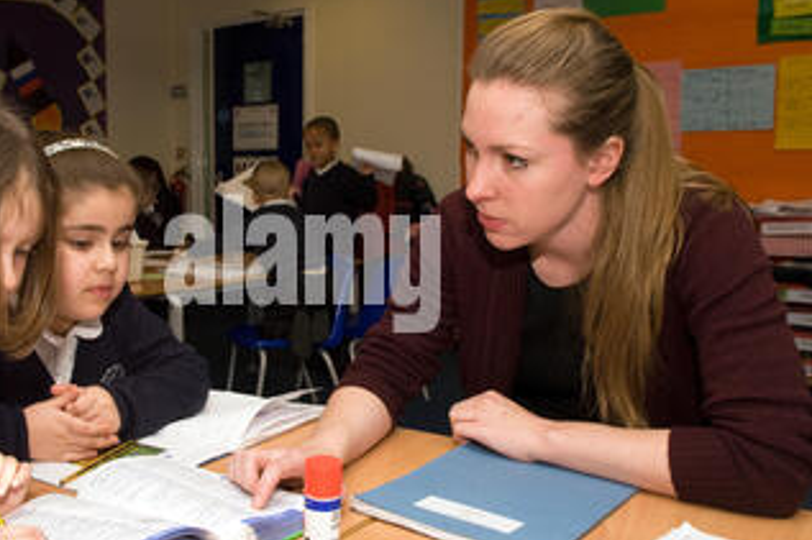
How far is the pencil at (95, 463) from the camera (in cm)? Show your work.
Opposite edges: (60, 481), (138, 443)
True size across the view ~ 12.0 cm
Size in the image = sqrt((138 - 60)**2 + (481 - 443)**2) = 87 px
Focal length ~ 820 px
Depth = focal length * true size / size in the image = 820 * 12.0 / 87 = 113.1 cm
